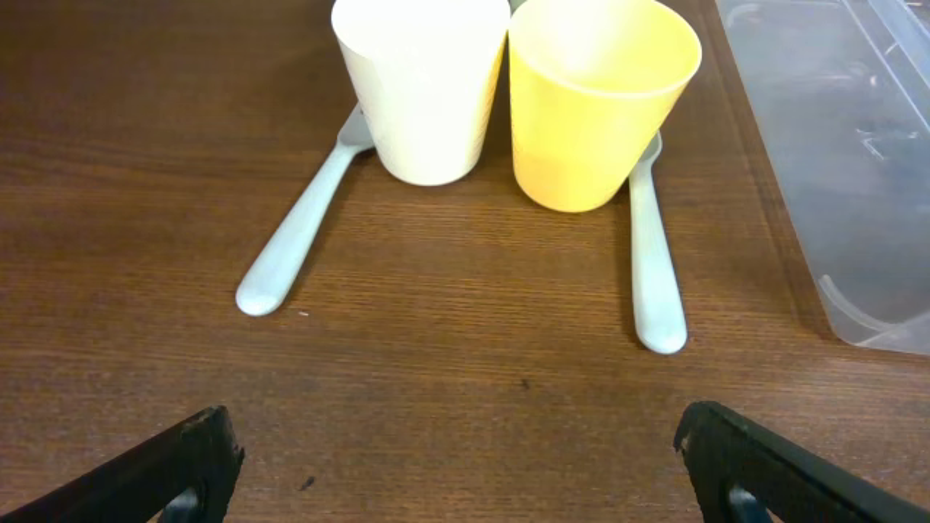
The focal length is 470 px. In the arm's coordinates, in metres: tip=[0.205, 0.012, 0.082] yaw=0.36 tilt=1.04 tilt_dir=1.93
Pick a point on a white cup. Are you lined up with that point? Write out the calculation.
White cup: at (438, 115)
Spot straight below the gripper: (461, 495)
Error right in the picture ~ -0.012 m
Error up in the picture ~ 0.144 m
Picture right, in the arm's axes = (cos(yaw), sin(yaw)) = (cos(0.36), sin(0.36)) = (0.936, 0.352)
Picture up, in the arm's axes = (-sin(yaw), cos(yaw)) = (-0.352, 0.936)
Move = error right * picture right + error up * picture up = -0.012 * (0.936, 0.352) + 0.144 * (-0.352, 0.936) = (-0.062, 0.131) m
Target = tip + move = (0.205, 0.012) + (-0.062, 0.131) = (0.143, 0.143) m
Length of the move = sqrt((-0.062)**2 + 0.131**2) = 0.145 m
Lined up (within 0.02 m)? 0.145 >= 0.02, so no
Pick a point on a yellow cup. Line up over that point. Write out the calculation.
Yellow cup: at (605, 53)
Spot straight below the gripper: (461, 495)
Error right in the picture ~ 0.066 m
Error up in the picture ~ 0.183 m
Picture right, in the arm's axes = (cos(yaw), sin(yaw)) = (cos(0.36), sin(0.36)) = (0.936, 0.352)
Picture up, in the arm's axes = (-sin(yaw), cos(yaw)) = (-0.352, 0.936)
Move = error right * picture right + error up * picture up = 0.066 * (0.936, 0.352) + 0.183 * (-0.352, 0.936) = (-0.003, 0.195) m
Target = tip + move = (0.205, 0.012) + (-0.003, 0.195) = (0.202, 0.207) m
Length of the move = sqrt((-0.003)**2 + 0.195**2) = 0.195 m
Lined up before the move (within 0.02 m)? 0.195 >= 0.02, so no
